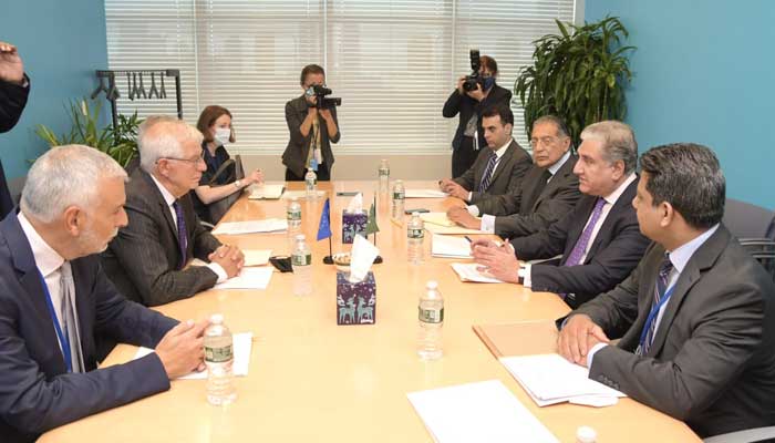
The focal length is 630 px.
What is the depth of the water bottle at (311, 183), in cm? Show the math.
Edge pixels: (310, 167), (311, 198)
Real span ≈ 21.2 cm
Apparent span = √((311 - 310)² + (198 - 167)²) = 31 px
Depth = focal length · real span / apparent span = 630 · 21.2 / 31 = 430.8 cm
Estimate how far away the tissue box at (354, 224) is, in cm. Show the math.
Edge pixels: (346, 209), (346, 244)
Real span ≈ 16.6 cm
Apparent span = 244 - 209 = 35 px
Depth = focal length · real span / apparent span = 630 · 16.6 / 35 = 298.8 cm
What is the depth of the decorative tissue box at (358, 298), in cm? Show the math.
Edge pixels: (347, 271), (347, 325)
Real span ≈ 17.1 cm
Apparent span = 325 - 271 = 54 px
Depth = focal length · real span / apparent span = 630 · 17.1 / 54 = 199.5 cm
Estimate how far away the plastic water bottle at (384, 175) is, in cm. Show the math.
Edge pixels: (383, 159), (383, 192)
Real span ≈ 24.0 cm
Apparent span = 192 - 159 = 33 px
Depth = focal length · real span / apparent span = 630 · 24.0 / 33 = 458.2 cm
